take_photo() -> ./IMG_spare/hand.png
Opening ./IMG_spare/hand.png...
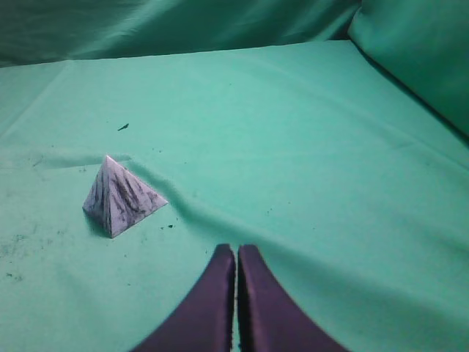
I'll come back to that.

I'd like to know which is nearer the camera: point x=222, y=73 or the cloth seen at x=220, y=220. The cloth seen at x=220, y=220, by the look of it.
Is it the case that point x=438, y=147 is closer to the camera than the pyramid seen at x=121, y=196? no
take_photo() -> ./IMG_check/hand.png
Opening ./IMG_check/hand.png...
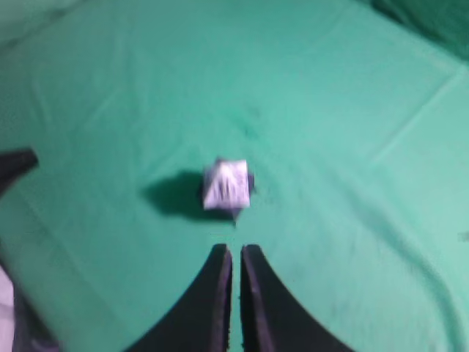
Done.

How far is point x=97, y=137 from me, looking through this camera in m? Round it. The depth is 0.60m.
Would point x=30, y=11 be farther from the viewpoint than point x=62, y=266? yes
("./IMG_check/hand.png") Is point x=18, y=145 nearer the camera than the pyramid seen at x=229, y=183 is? no
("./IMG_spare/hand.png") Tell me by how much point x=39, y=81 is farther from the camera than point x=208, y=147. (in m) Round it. Depth difference is 0.21m.
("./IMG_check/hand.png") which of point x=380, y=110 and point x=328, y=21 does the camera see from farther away I'd go with point x=328, y=21.
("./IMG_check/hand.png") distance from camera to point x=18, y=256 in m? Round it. Its depth is about 0.52m.
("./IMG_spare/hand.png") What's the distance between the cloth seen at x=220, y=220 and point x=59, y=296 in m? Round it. Just about 0.14m.
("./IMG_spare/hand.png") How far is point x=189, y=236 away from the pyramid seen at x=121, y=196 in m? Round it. I get 0.07m.
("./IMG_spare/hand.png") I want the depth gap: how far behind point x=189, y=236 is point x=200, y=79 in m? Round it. Just about 0.26m.
